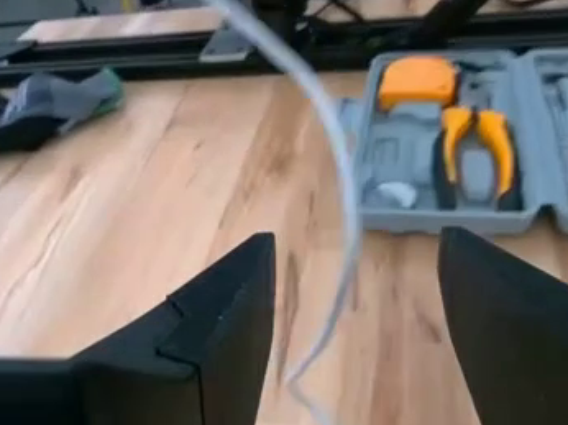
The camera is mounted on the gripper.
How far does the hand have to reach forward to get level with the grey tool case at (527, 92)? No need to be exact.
12 inches
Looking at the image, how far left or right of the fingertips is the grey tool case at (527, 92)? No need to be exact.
Right by 6 inches
